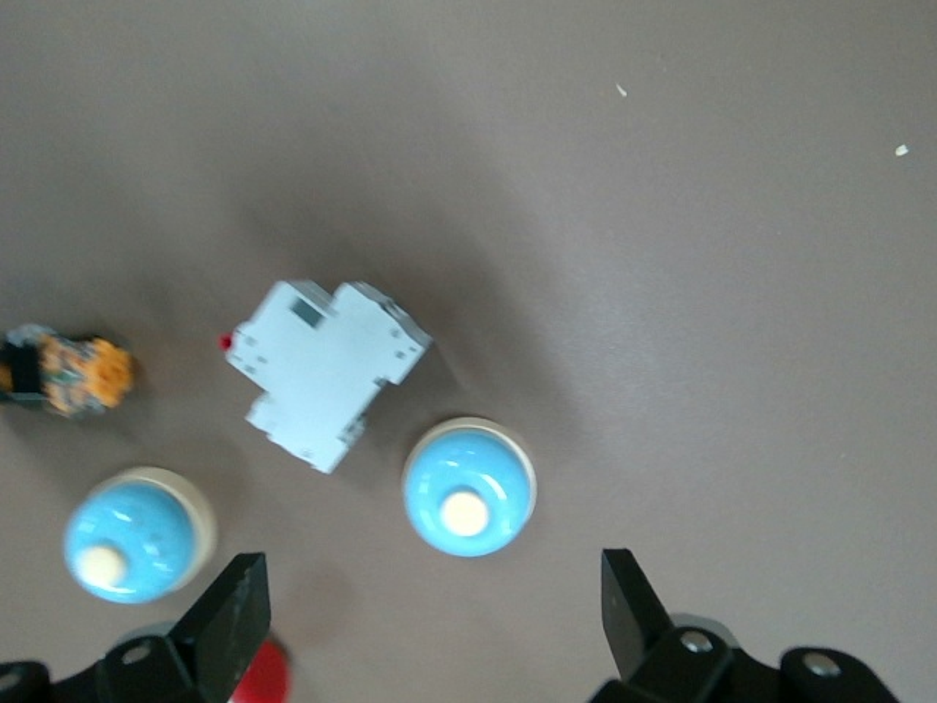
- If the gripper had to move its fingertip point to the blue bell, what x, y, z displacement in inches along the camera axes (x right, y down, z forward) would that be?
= (0.4, -0.1, 3.2)
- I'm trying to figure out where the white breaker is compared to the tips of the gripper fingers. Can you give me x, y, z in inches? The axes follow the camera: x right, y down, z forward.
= (-2.1, -2.1, 3.2)
